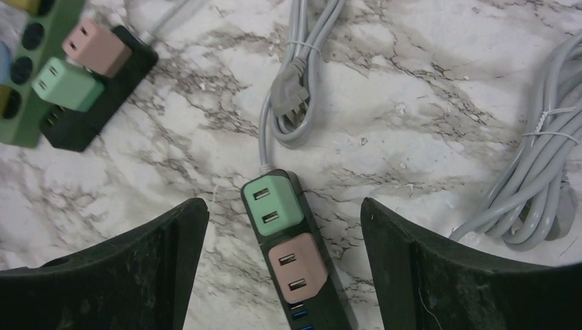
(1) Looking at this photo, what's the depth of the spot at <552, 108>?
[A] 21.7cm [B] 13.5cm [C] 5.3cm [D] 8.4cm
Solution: A
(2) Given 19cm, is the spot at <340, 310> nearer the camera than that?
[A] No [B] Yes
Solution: A
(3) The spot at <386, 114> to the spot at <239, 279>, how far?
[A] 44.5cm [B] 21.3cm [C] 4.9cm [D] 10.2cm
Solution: B
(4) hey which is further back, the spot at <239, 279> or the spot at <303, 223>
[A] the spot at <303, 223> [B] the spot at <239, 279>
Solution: B
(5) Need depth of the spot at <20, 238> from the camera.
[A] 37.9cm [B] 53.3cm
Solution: A
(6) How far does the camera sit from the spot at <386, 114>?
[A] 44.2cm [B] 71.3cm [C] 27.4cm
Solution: C
